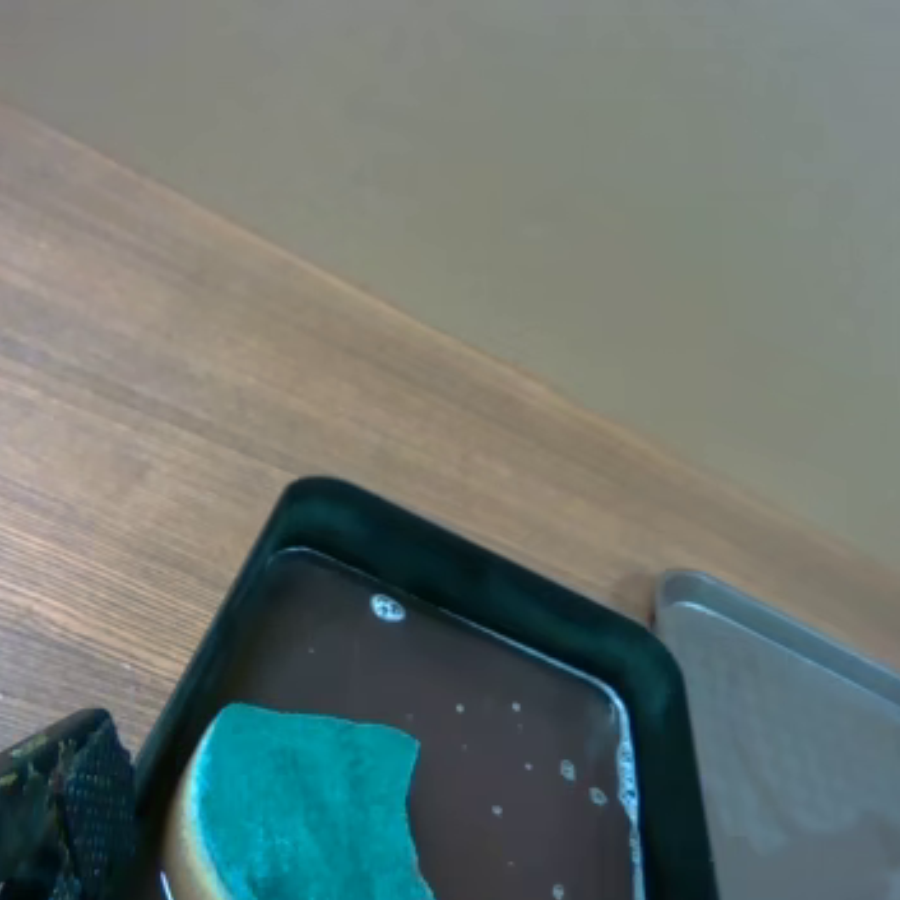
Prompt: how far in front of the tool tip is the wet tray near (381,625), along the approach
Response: around 20.0 cm

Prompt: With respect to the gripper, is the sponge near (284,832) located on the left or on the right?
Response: left

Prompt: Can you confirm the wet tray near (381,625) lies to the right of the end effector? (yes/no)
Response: no

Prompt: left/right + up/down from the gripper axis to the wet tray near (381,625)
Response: left 6.6 cm, then down 13.5 cm

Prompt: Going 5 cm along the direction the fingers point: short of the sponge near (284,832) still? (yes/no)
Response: yes

